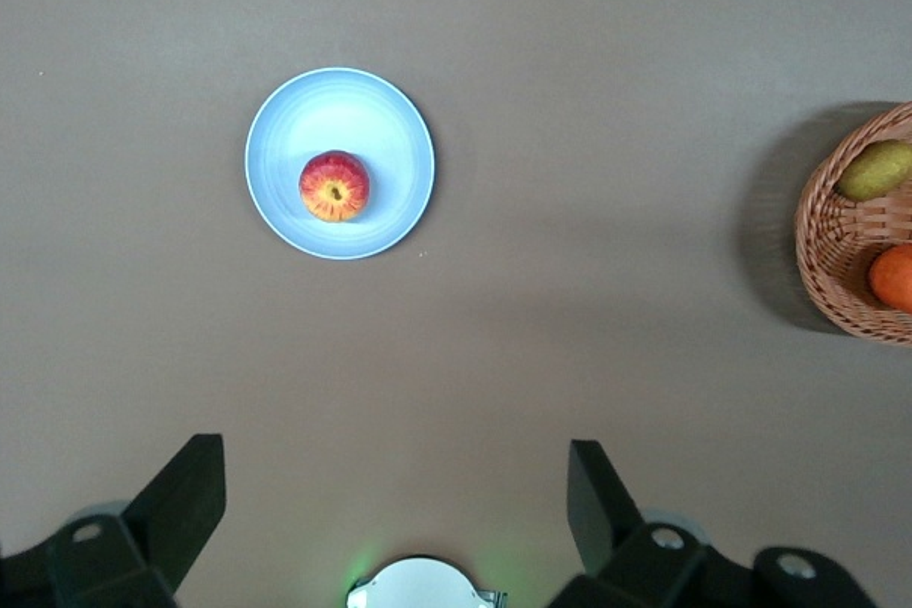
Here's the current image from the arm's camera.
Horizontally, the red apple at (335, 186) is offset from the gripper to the left.
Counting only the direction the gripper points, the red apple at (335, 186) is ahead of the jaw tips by 422 mm.
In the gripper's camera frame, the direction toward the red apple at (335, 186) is up.
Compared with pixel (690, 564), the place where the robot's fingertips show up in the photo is higher.
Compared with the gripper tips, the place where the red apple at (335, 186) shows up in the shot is higher.
